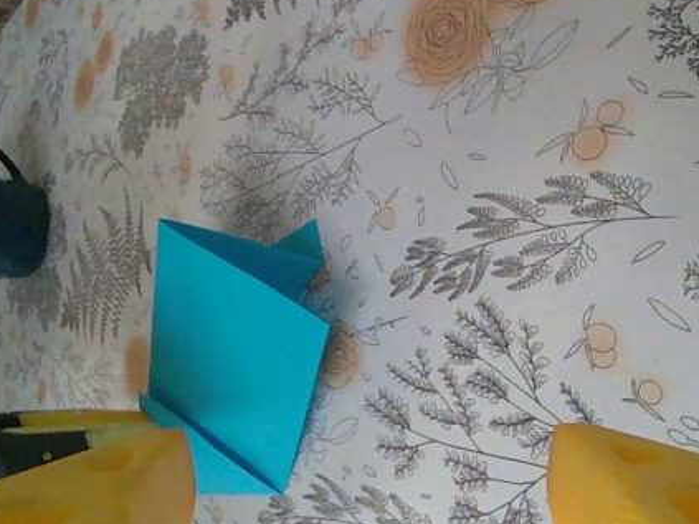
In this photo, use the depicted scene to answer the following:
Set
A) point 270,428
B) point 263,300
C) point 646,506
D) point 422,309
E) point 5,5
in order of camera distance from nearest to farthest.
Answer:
point 646,506, point 422,309, point 263,300, point 270,428, point 5,5

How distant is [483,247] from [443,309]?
0.029 meters

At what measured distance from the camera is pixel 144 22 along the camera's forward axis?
435 millimetres

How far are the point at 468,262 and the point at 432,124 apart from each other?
5.6 cm

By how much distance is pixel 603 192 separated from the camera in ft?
0.641

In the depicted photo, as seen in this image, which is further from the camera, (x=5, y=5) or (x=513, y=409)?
(x=5, y=5)

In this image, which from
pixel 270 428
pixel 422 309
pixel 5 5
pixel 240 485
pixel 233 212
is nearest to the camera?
pixel 422 309

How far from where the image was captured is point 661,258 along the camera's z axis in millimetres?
183

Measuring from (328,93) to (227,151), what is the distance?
84 millimetres

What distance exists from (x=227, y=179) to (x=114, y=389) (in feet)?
0.598

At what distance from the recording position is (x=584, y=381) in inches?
7.87

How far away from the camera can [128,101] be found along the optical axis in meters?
0.447

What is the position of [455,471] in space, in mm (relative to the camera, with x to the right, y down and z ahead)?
(38, 75, 235)

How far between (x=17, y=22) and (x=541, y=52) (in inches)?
24.68

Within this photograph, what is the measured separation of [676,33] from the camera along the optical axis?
180 millimetres

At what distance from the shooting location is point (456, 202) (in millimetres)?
237

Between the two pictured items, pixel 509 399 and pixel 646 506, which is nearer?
pixel 646 506

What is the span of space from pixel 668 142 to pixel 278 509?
9.14 inches

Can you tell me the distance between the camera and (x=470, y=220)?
0.232 meters

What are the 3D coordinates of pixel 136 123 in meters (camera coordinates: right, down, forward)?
(-0.145, -0.095, 0.436)

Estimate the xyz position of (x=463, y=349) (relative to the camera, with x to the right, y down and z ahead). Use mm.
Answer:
(41, 31, 234)

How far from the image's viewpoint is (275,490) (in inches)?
11.92

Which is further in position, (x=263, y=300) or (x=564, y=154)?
(x=263, y=300)
